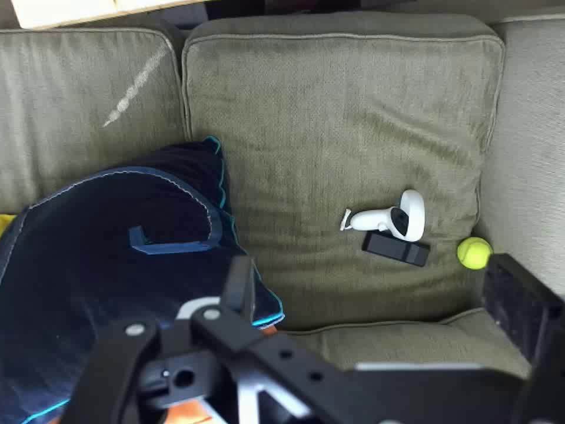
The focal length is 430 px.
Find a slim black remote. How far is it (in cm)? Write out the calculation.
Pixel: (396, 248)
Edges: (364, 239), (427, 256)
Size in pixels = √((427 − 364)² + (256 − 239)²) = 65 px
Actual size ≈ 13.2 cm
Depth = focal length × actual size / size in pixels = 430 × 13.2 / 65 = 87.3 cm
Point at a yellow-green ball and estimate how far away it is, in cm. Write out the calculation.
Pixel: (475, 252)
Edges: (465, 267), (481, 237)
Size in pixels = √((481 − 465)² + (267 − 237)²) = 34 px
Actual size ≈ 6.5 cm
Depth = focal length × actual size / size in pixels = 430 × 6.5 / 34 = 82.2 cm
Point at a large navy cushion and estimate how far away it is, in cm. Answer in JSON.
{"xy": [92, 265], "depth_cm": 49.2}
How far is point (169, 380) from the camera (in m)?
0.11
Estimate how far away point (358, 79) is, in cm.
74.4
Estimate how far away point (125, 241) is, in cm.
51.7
